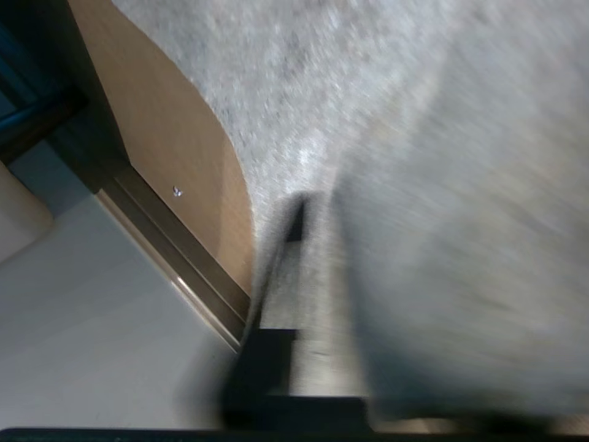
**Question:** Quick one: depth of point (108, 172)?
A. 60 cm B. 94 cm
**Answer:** A

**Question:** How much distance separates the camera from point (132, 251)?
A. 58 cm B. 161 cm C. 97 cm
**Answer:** A

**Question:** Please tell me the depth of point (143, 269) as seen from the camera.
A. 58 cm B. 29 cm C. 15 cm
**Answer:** A

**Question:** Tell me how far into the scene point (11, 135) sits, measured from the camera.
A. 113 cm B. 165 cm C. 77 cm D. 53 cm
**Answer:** D

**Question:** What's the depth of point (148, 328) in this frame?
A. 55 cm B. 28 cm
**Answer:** A

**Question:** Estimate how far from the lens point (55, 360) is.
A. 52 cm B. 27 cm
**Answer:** A

